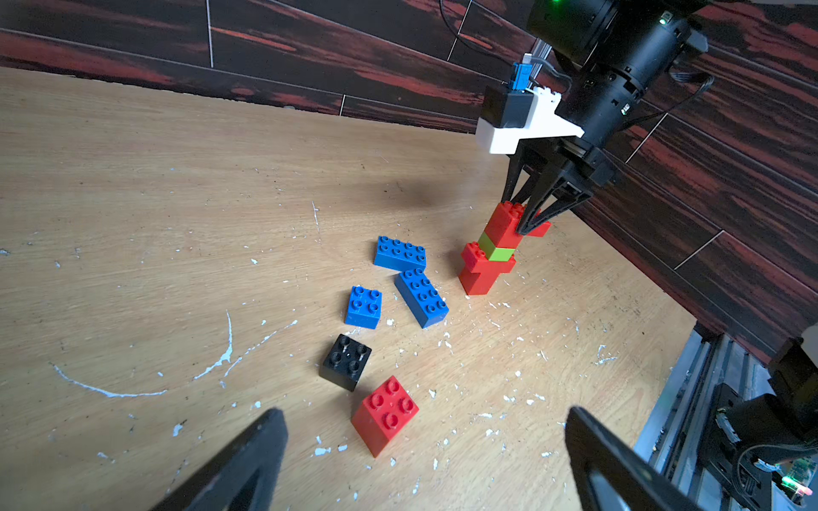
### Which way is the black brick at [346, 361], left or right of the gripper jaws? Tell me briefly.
Hmm, left.

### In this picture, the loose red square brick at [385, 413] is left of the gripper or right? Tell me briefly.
Left, no doubt.

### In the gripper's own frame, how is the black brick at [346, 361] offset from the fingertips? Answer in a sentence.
The fingertips will meet the black brick at [346, 361] after a gripper-frame move of 59 mm left, 92 mm down and 114 mm forward.

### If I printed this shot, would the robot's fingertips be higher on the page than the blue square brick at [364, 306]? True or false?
False.

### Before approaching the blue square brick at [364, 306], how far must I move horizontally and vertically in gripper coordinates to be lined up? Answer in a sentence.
The sideways and vertical offset from the gripper's axis to the blue square brick at [364, 306] is 53 mm left and 79 mm down.

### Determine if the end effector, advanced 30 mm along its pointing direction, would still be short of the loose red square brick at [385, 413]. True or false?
True

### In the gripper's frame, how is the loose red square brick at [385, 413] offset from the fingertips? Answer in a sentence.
It's 23 mm left, 97 mm down and 73 mm forward.

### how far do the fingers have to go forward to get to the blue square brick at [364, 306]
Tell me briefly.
Estimated 168 mm.

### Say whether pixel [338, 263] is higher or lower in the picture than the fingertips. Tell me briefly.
In the picture, pixel [338, 263] appears higher than the fingertips.

